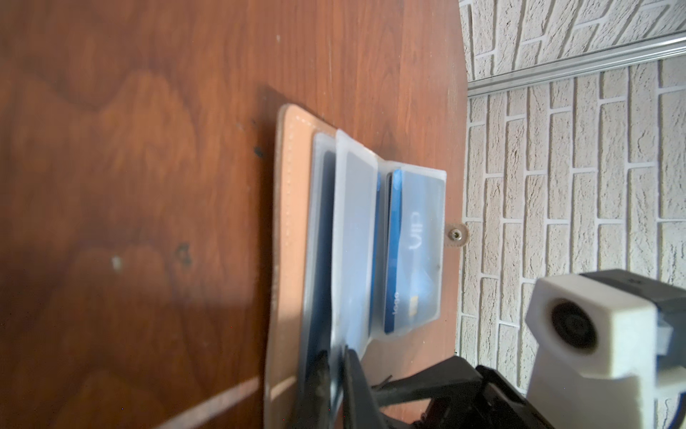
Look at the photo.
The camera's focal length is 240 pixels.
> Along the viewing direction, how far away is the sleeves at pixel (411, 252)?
147 mm
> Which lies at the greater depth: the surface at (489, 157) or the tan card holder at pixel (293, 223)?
the surface at (489, 157)
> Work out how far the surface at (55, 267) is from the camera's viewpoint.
41 mm
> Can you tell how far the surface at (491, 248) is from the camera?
681 mm
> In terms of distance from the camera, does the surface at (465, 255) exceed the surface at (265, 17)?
yes
